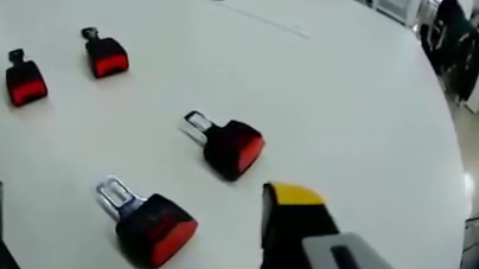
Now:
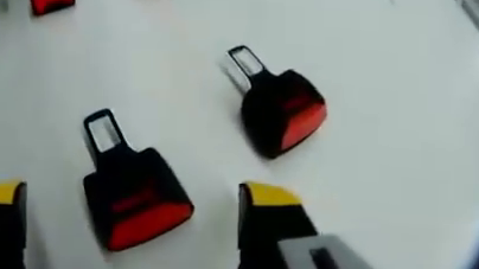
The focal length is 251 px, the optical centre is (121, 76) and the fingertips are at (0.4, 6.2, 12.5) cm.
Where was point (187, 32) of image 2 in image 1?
[148, 108]
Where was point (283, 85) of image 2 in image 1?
[230, 132]
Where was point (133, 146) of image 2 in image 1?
[140, 197]
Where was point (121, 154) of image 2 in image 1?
[134, 204]
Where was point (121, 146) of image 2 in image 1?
[132, 199]
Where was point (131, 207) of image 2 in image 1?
[161, 230]
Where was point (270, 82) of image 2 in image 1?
[220, 132]
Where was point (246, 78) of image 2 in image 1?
[201, 134]
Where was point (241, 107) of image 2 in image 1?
[203, 153]
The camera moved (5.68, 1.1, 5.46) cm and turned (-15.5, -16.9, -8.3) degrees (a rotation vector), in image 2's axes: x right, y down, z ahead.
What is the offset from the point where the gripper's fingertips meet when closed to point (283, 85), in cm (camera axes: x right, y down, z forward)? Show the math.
Same point in image 1: (230, 132)
Lens distortion: too large to triangulate
Depth ≈ 13.5 cm
Right of the camera ≈ 10.3 cm
Down from the camera ≈ 0.6 cm
Offset = (right, down, depth) − fingertips = (10.3, 0.6, 13.5) − (0.4, 6.2, 12.5) = (9.9, -5.6, 1.0) cm
Between the fingers? no
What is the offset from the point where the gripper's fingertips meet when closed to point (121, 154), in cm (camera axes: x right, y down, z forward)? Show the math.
Same point in image 1: (134, 204)
Lens distortion: large, but it has little effect on this depth
Corrected for the turn = (134, 204) rotated by (15.5, 16.9, 8.3) degrees = (193, 137)
Parallax in x = 193 − 121 = 72 px
Pixels from centre = 193 − 121 = 72 px
Depth = (focal length × move right − pixels from centre × move ahead) ÷ parallax = (251 × 5.68 − 72 × 5.46) ÷ 72 = (1425.68 − 393.12) ÷ 72 = 1032.56 ÷ 72 = 14.3 cm
Right of the camera ≈ 0.0 cm
Down from the camera ≈ 4.7 cm
Offset = (right, down, depth) − fingertips = (0.0, 4.7, 14.3) − (0.4, 6.2, 12.5) = (-0.4, -1.5, 1.8) cm
Between the fingers? no
